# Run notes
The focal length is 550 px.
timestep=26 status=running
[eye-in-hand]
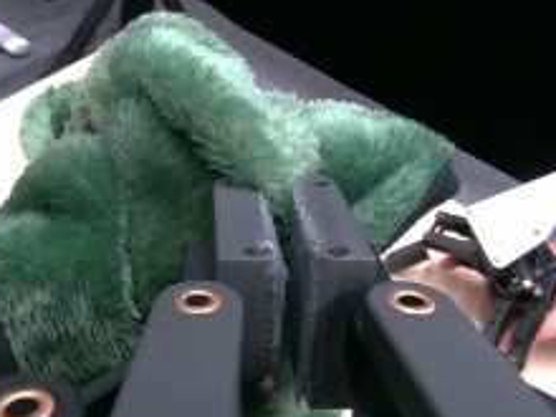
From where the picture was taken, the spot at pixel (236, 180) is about 10.2 cm away.
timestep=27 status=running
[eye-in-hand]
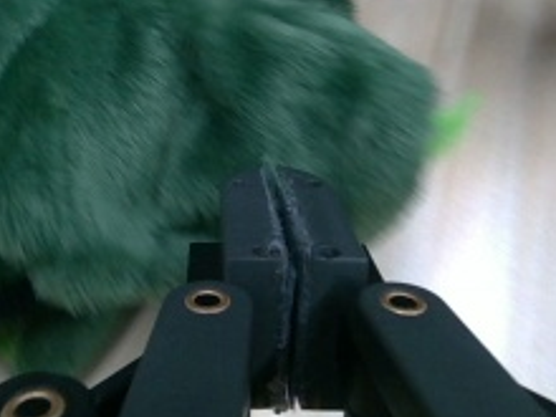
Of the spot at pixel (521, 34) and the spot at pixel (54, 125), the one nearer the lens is the spot at pixel (54, 125).
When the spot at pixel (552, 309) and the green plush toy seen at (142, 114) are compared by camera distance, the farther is the spot at pixel (552, 309).
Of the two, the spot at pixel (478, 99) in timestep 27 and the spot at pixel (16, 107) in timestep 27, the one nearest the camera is the spot at pixel (16, 107) in timestep 27.
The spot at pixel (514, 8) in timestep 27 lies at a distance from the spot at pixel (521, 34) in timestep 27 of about 1.8 cm.
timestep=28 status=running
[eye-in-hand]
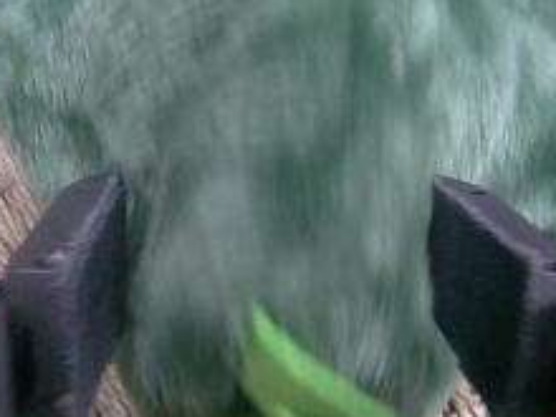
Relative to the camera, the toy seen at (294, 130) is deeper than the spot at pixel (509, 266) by 4.1 cm.
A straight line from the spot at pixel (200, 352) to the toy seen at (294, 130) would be 5.3 cm long.
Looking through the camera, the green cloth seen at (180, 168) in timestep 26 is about 10.5 cm away.
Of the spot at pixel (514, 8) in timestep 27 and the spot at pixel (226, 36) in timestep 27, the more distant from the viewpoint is the spot at pixel (514, 8) in timestep 27.
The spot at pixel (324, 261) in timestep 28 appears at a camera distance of 10.3 cm.
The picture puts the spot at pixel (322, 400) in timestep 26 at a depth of 8.6 cm.
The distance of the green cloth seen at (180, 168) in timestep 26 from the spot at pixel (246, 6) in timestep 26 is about 115.1 cm.
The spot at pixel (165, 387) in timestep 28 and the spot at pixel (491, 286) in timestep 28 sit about 5.5 cm from each other.
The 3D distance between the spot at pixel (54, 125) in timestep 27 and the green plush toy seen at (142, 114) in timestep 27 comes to 2.1 cm.
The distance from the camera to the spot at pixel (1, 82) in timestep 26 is 149.7 cm.
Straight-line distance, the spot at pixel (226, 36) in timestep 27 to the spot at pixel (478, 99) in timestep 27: 14.3 cm.
